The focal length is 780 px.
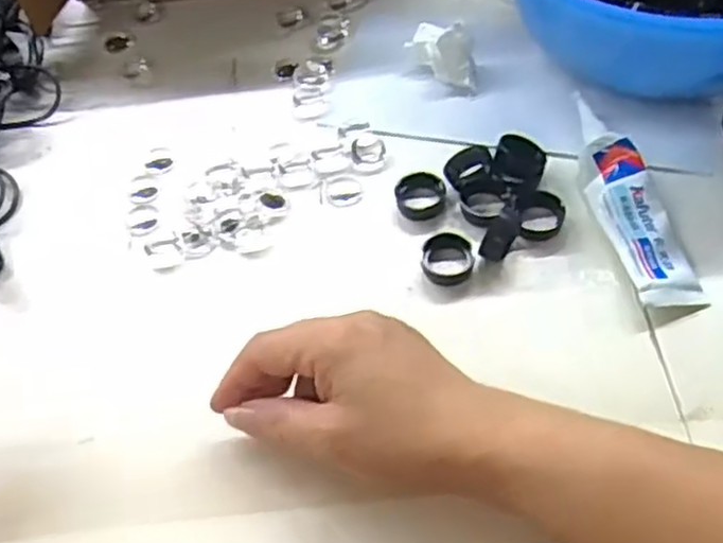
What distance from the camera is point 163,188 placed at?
0.470 metres

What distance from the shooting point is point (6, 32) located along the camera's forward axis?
21.30 inches

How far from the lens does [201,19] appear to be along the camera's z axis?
568mm

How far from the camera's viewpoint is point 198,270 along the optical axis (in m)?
0.432

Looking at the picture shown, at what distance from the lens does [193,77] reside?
0.531 metres

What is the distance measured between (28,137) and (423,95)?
0.259 m

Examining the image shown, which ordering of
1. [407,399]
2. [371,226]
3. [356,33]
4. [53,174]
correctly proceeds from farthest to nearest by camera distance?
[356,33] → [53,174] → [371,226] → [407,399]

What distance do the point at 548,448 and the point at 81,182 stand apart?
32.6cm

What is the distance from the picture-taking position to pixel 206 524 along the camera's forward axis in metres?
0.343

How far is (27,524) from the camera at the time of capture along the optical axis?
35.1 centimetres

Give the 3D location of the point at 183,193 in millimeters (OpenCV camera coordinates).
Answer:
(-106, -46, 464)

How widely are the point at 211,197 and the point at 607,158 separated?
22.7cm

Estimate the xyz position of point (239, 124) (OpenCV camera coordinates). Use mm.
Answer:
(-77, -93, 491)

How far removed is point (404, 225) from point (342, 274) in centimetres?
4.7

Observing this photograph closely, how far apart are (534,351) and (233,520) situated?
0.540 feet

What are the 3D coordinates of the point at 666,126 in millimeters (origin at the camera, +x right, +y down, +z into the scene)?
(180, -85, 456)

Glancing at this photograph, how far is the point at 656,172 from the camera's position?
44.4cm

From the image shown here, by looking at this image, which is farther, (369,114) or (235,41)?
(235,41)

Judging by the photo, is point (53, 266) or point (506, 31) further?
point (506, 31)

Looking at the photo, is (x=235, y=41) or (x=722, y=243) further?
(x=235, y=41)

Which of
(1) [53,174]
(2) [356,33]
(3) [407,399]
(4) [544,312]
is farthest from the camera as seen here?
(2) [356,33]

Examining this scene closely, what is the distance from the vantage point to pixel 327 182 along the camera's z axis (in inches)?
18.13

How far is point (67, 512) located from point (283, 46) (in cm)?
33.4
